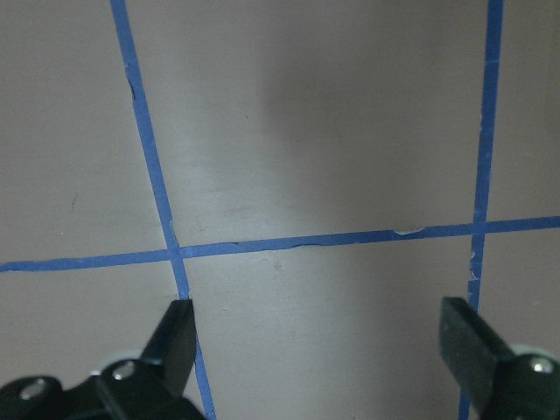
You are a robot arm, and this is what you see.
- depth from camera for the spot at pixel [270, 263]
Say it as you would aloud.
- thirty-three centimetres
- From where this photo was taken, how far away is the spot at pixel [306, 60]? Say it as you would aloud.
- twenty-eight centimetres
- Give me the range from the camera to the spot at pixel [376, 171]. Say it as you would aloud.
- thirty centimetres
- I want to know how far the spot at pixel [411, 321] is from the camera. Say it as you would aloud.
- thirty-five centimetres
